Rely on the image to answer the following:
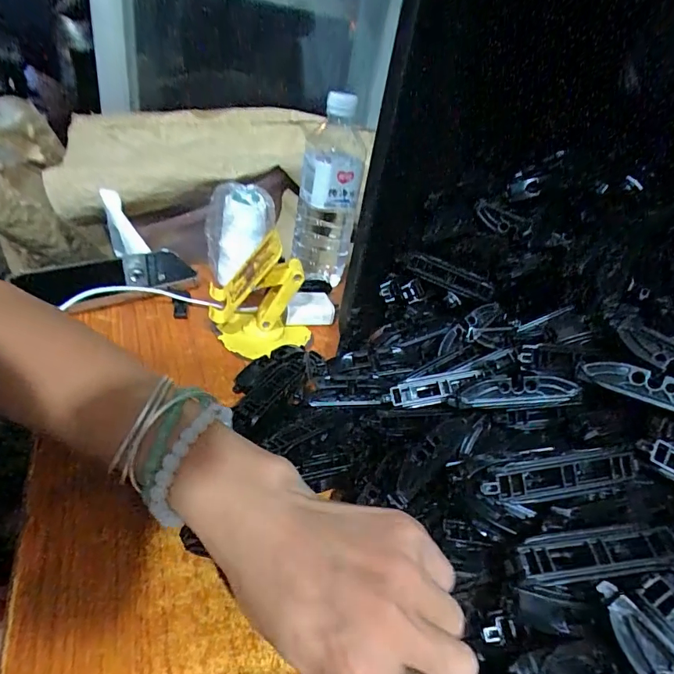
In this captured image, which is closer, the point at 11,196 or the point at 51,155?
the point at 11,196

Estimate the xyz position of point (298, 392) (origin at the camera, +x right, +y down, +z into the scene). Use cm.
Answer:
(-2.9, 4.2, 33.6)

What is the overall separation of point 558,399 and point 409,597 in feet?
0.56

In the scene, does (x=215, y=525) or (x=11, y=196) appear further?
(x=11, y=196)

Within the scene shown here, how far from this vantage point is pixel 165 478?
0.20m

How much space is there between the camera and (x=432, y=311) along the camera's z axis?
1.259 feet

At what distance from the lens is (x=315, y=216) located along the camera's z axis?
20.19 inches

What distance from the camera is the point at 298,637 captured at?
0.17m

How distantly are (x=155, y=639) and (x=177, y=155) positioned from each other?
2.745 ft

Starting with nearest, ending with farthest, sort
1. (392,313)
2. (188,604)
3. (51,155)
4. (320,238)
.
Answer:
(188,604) → (392,313) → (320,238) → (51,155)

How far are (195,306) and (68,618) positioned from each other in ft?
0.98

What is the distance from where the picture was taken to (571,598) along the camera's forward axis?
193mm

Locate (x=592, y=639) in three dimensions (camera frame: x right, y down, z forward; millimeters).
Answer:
(111, 131, 193)

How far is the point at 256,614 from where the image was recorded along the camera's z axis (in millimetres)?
178

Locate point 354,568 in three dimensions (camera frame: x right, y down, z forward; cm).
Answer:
(0.7, 9.0, 17.3)

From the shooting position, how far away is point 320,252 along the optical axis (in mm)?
529

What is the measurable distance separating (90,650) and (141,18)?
1.60 meters

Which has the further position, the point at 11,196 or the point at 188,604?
the point at 11,196

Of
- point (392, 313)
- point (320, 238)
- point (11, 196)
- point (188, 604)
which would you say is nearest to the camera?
point (188, 604)

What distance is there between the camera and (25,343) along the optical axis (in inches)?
8.95

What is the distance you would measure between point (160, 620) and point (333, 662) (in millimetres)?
116

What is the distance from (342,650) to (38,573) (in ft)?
0.58

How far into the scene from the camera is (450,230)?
40.0cm
